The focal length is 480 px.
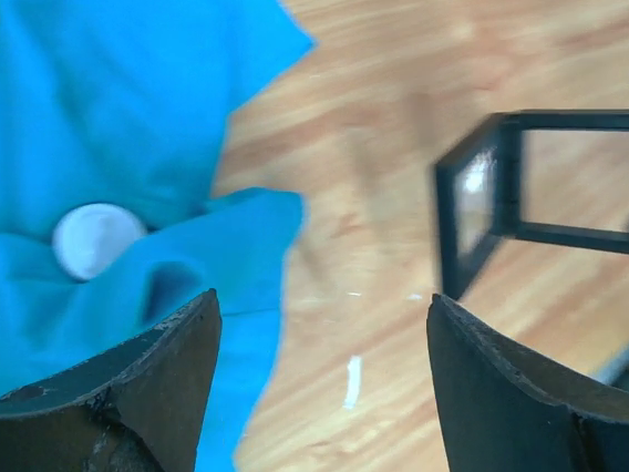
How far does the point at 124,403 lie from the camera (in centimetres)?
7.7

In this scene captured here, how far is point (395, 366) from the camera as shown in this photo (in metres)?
0.314

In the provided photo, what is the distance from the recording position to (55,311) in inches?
8.83

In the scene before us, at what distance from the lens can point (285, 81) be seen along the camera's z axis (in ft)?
0.976

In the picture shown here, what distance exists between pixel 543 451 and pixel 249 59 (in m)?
0.266

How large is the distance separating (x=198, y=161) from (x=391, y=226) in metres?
0.133

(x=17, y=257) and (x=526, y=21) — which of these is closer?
(x=17, y=257)

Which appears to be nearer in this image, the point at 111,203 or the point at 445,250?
the point at 445,250

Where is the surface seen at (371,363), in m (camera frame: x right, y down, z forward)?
(0.037, 0.083, 0.308)

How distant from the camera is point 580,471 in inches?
2.33

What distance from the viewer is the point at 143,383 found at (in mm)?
85

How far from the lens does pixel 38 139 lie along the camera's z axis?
227 mm

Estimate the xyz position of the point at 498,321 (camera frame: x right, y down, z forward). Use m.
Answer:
(0.137, 0.064, 0.349)

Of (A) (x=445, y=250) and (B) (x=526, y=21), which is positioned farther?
(B) (x=526, y=21)

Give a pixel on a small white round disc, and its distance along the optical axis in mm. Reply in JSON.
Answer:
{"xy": [93, 237], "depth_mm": 232}

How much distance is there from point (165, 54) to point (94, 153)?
0.062m

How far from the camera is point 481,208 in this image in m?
0.220

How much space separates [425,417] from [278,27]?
10.63 inches
